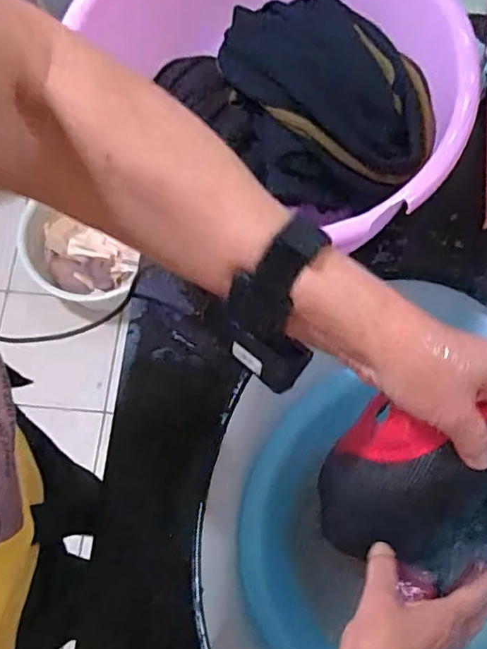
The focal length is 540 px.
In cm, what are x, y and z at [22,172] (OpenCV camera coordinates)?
(-10.6, -6.4, 30.9)

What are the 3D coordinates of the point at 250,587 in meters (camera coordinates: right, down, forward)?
(0.006, 0.242, 0.448)

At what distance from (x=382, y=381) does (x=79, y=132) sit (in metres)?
0.19

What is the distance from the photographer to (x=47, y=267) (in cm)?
139.7

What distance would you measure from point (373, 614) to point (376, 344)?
7.35 inches

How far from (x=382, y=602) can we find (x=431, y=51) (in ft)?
1.50

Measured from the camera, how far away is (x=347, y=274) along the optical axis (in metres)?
0.29

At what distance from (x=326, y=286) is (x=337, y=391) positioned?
0.727 ft

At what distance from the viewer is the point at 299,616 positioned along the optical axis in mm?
425

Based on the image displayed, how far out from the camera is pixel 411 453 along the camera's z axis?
0.33 meters

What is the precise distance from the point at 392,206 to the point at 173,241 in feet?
0.66

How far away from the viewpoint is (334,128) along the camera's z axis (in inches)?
18.38

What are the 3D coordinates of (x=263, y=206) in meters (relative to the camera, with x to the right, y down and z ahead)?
(0.013, -0.051, 0.300)

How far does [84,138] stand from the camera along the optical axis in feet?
0.95

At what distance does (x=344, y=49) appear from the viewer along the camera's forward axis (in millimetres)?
510

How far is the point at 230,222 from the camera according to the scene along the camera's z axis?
0.29 metres

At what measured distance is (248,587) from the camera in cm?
44.8
